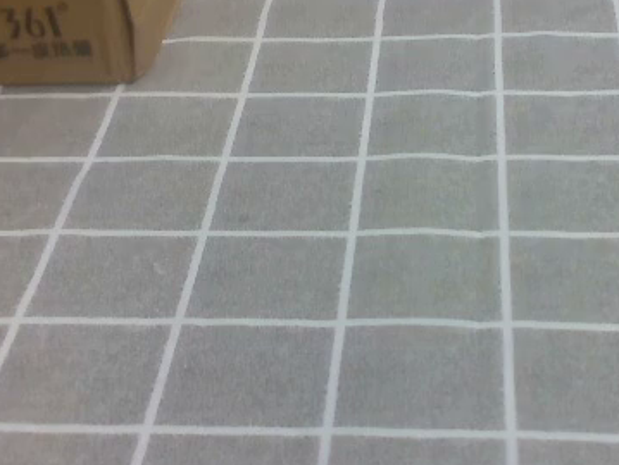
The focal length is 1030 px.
How far from the camera would you say pixel 100,219 is?
Options: 346 mm | 553 mm
346 mm
Depth estimate for pixel 285,157, please.
Options: 362 mm | 241 mm
362 mm
Pixel 107,200 further away than pixel 333,393?
Options: Yes | No
Yes
